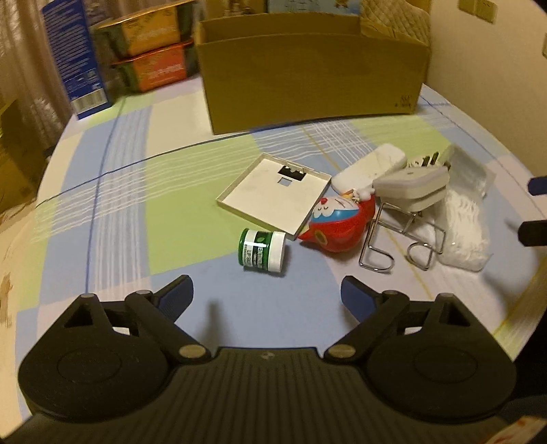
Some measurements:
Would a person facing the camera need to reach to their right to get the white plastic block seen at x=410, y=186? No
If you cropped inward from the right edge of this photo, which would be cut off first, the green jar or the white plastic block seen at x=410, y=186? The white plastic block
